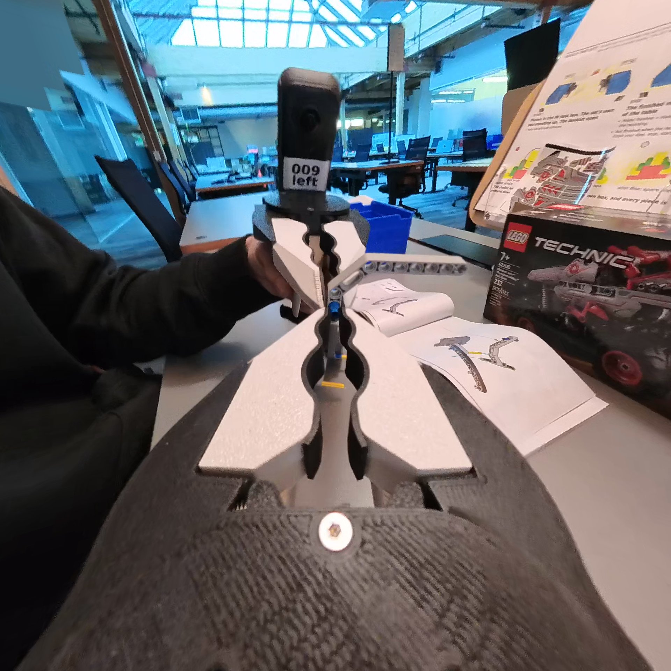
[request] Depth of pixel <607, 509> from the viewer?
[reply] Estimated at 191 millimetres.
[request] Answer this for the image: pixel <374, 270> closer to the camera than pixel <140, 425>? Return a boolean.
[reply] true
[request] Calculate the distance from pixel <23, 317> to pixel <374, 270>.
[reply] 287 millimetres or so.
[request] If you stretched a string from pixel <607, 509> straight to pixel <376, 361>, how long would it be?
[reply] Somewhere around 224 millimetres.
